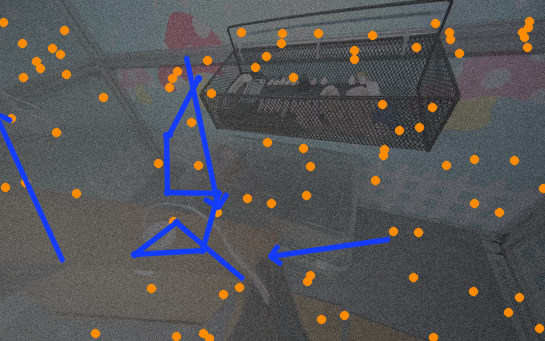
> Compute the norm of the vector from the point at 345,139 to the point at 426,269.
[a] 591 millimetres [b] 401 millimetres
b
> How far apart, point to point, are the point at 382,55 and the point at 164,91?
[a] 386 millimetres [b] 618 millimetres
b
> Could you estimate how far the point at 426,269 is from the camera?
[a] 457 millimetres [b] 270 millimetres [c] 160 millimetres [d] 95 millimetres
a
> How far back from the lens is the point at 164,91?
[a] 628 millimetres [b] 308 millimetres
a
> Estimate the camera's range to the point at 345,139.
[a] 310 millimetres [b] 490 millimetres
a
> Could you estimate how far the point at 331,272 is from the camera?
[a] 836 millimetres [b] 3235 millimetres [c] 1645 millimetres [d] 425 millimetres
d
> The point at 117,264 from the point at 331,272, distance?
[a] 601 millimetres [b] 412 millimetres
b
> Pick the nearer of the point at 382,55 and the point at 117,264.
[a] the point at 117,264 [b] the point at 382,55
a
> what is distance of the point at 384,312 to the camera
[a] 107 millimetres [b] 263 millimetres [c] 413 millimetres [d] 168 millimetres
c
